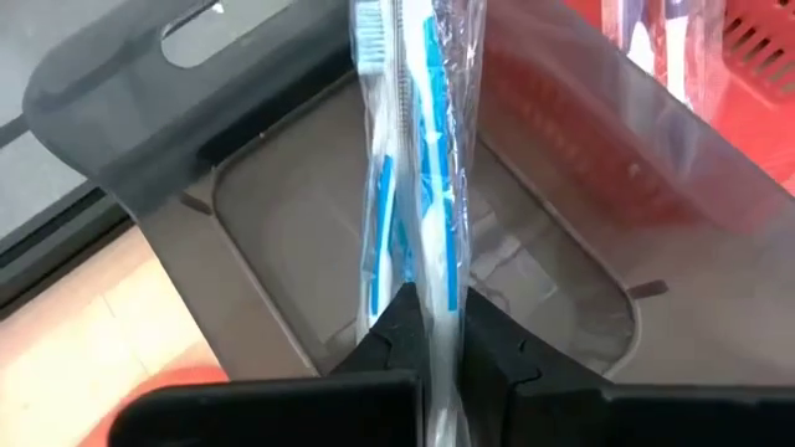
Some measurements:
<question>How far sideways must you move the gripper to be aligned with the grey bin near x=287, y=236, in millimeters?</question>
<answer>Left 62 mm</answer>
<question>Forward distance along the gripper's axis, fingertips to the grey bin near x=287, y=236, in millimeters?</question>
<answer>73 mm</answer>
